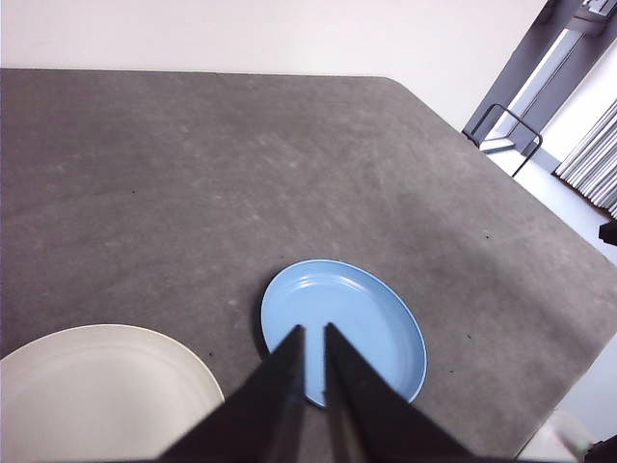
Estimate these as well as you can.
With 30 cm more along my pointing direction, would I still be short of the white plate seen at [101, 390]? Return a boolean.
false
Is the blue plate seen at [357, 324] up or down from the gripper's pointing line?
Move down.
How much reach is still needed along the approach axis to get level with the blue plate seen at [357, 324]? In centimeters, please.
Approximately 34.8 cm.
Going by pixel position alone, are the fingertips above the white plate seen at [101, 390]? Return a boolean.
True.
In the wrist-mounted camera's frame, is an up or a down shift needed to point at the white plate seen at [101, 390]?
It's down.
